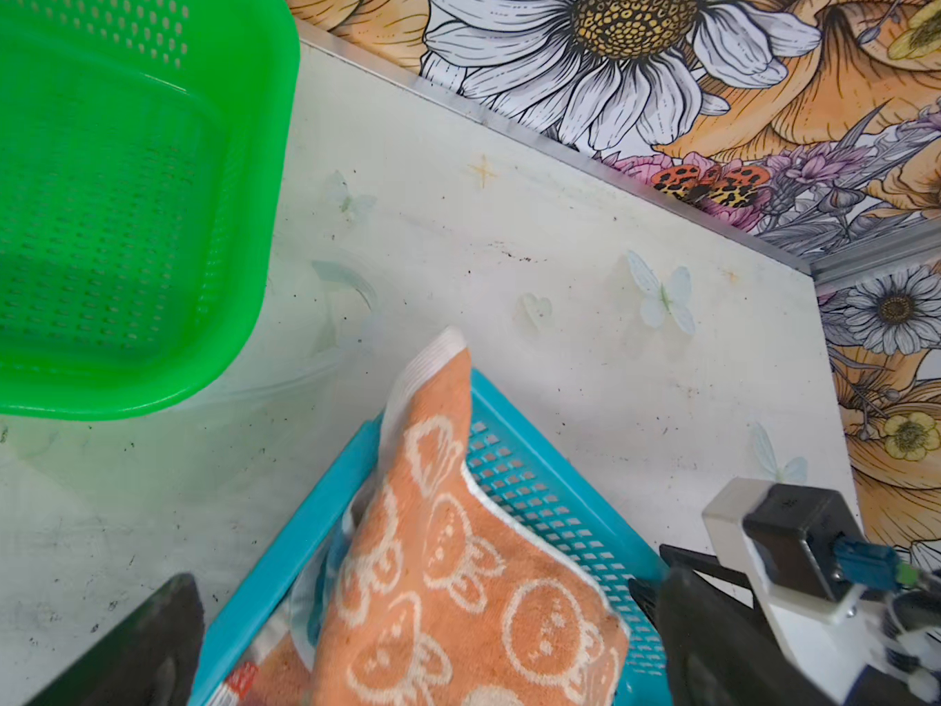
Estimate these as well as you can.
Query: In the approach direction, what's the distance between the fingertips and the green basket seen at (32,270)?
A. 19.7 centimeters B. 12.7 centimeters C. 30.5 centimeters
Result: A.
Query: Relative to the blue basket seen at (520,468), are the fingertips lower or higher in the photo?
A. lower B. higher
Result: A.
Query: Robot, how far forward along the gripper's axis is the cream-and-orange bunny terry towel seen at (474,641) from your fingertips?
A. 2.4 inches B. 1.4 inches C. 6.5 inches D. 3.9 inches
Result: D.
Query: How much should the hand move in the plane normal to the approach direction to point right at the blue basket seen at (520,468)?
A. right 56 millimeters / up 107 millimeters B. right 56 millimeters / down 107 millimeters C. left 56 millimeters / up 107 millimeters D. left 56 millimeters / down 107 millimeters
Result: B.
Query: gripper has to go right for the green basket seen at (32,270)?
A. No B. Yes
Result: A.
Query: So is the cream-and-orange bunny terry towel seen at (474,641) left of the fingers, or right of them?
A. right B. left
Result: A.
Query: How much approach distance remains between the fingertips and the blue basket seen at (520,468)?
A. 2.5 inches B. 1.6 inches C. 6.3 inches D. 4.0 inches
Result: C.
